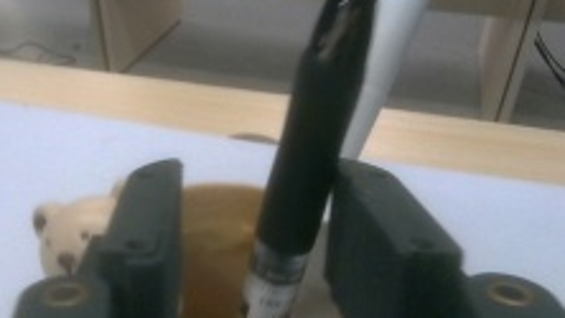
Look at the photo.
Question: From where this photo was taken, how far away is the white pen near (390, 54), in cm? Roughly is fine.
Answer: approx. 14 cm

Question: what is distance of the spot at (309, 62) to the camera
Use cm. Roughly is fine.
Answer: approx. 8 cm

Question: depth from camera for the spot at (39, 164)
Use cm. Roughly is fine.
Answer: approx. 30 cm

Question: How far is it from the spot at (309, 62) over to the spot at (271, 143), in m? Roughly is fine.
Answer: approx. 0.28 m

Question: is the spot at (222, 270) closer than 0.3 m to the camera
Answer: yes

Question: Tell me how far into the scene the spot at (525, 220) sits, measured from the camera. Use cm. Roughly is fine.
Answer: approx. 29 cm

